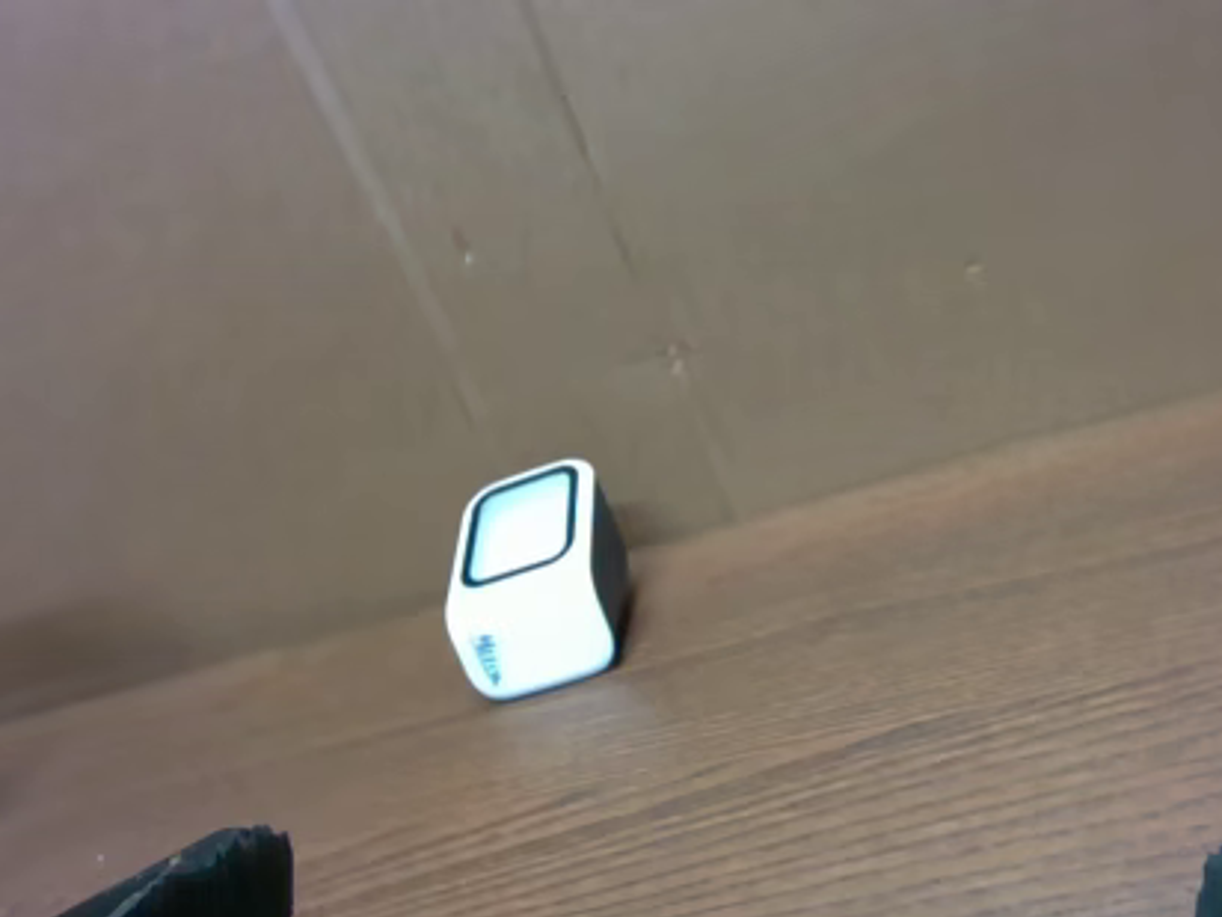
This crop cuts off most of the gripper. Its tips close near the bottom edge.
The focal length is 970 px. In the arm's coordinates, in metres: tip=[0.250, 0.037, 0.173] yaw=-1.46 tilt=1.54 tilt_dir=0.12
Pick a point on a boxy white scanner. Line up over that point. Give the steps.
Boxy white scanner: pixel (544, 577)
Going straight down, the gripper lands: below the image
Gap right in the image ~ -0.167 m
Gap up in the image ~ 0.391 m
Image right, in the arm's axes = (cos(yaw), sin(yaw)) = (cos(-1.46), sin(-1.46)) = (0.111, -0.994)
Image up, in the arm's axes = (-sin(yaw), cos(yaw)) = (0.994, 0.111)
Move = gap right * image right + gap up * image up = -0.167 * (0.111, -0.994) + 0.391 * (0.994, 0.111) = (0.370, 0.209) m
Goal = tip + move = (0.250, 0.037) + (0.370, 0.209) = (0.620, 0.246) m
Length of the move = sqrt(0.370**2 + 0.209**2) = 0.425 m
Lined up to begin with (within 0.02 m)? 0.425 >= 0.02, so no
